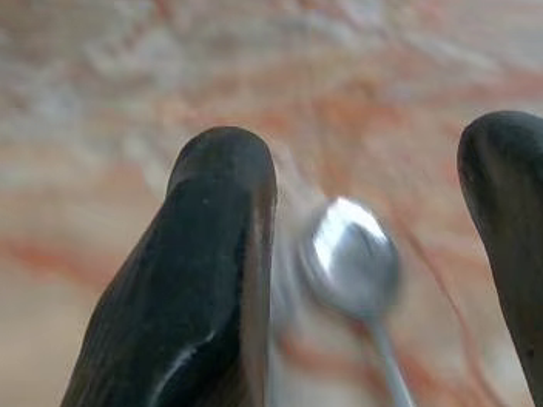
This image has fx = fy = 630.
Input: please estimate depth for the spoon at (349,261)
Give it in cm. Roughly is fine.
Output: 27
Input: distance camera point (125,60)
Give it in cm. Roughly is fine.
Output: 51
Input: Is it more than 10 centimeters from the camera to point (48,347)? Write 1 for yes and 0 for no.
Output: 1
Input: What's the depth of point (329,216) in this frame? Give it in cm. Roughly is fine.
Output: 29
